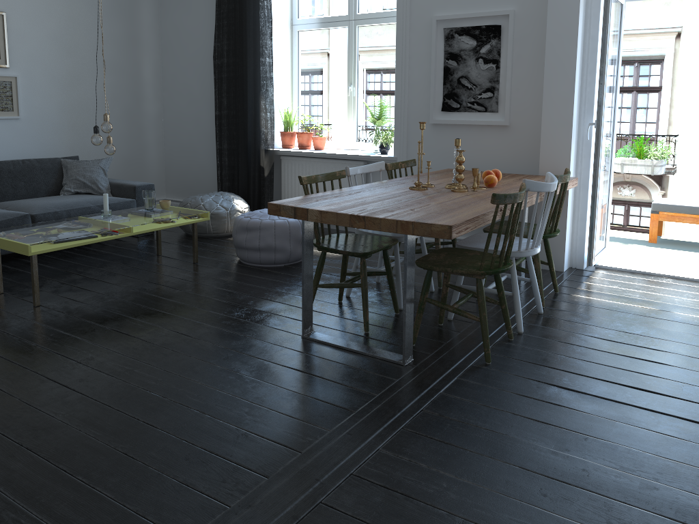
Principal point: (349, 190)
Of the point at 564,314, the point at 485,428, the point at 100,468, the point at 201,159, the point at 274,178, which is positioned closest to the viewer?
the point at 100,468

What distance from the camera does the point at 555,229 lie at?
3.75 m

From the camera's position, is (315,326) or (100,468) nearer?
(100,468)

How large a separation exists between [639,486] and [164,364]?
2008 millimetres

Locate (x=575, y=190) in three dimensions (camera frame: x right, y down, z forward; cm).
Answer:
(170, 0, 454)

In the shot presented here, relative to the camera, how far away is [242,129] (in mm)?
6184

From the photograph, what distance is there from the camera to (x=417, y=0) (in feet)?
16.7

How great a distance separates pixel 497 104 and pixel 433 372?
2.68 metres

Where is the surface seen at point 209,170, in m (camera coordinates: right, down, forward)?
(-1.57, -0.22, 6.71)

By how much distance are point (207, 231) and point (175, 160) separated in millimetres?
1837

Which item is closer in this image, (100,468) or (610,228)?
(100,468)

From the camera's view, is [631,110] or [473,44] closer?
[473,44]

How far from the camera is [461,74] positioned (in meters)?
4.95

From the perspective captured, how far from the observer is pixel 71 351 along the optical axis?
116 inches

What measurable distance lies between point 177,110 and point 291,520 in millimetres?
5756

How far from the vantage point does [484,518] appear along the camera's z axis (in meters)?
1.78

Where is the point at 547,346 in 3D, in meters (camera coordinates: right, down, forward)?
(1.01, 0.80, 3.07)

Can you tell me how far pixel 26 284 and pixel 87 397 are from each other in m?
1.92

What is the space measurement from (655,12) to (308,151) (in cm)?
881

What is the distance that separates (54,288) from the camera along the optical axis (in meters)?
3.95

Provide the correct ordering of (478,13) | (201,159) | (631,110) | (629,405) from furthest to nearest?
(631,110) > (201,159) > (478,13) > (629,405)

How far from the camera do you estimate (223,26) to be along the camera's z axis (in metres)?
6.14

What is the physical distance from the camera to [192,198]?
5.60 m
